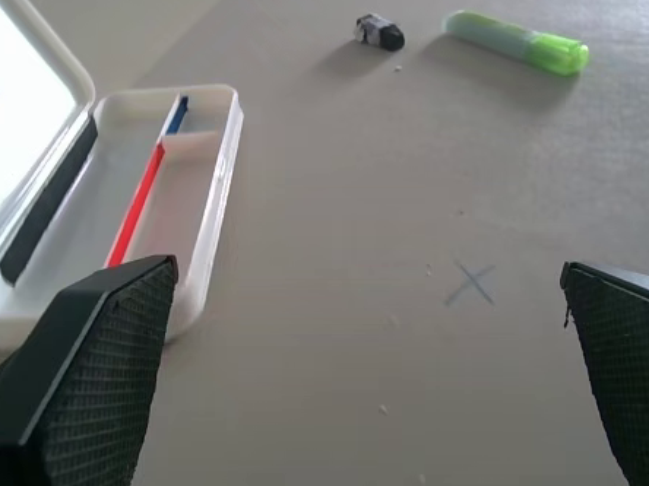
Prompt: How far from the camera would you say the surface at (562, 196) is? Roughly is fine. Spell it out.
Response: Twenty-eight centimetres.

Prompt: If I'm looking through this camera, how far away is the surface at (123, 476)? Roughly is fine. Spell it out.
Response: Eight centimetres.

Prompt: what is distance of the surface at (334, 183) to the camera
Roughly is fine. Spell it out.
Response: Thirty centimetres.

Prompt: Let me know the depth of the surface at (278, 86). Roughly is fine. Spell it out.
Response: Forty centimetres.

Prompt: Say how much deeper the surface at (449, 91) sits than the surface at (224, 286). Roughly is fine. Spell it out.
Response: Fourteen centimetres.

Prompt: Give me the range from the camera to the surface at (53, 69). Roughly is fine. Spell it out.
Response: Thirty-two centimetres.

